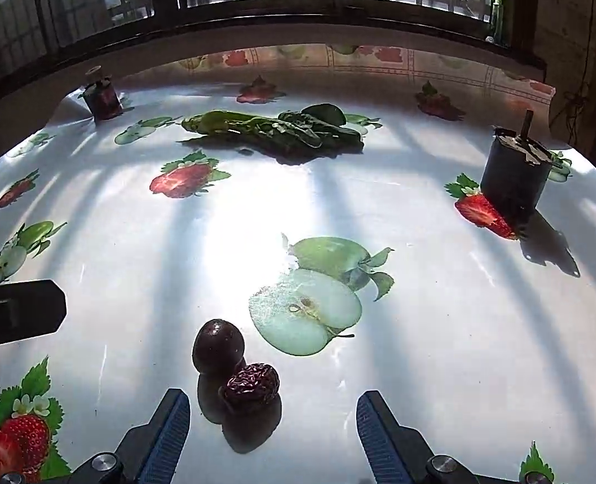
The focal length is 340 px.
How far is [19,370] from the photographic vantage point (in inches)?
5.55

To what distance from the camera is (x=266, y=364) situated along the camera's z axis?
0.14 m

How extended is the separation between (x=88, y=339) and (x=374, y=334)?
0.16 m

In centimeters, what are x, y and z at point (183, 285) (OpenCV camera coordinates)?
(-6.7, 2.4, 19.1)

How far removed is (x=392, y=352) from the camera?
0.16 metres

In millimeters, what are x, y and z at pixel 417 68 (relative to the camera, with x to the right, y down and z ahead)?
(183, -273, 453)

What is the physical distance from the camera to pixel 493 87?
0.43 metres

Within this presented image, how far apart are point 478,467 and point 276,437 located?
0.09m

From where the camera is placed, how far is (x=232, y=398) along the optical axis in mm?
126

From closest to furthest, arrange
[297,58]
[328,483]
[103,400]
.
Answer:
[328,483], [103,400], [297,58]

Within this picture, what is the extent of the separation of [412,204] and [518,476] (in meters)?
0.20

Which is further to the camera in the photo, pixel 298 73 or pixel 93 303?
pixel 298 73

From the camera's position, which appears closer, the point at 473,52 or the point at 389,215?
the point at 389,215

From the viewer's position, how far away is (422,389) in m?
0.14

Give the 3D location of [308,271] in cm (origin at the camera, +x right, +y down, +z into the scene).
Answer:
(0.6, 1.7, 19.9)

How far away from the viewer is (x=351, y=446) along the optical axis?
12.1 centimetres

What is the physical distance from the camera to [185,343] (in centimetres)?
16.1

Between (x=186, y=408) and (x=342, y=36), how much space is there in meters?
1.16

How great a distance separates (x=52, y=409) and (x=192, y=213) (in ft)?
0.55

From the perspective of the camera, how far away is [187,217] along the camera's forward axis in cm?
24.4

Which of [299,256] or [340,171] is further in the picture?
[340,171]

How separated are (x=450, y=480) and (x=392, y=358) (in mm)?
93

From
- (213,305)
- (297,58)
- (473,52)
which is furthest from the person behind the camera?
(473,52)
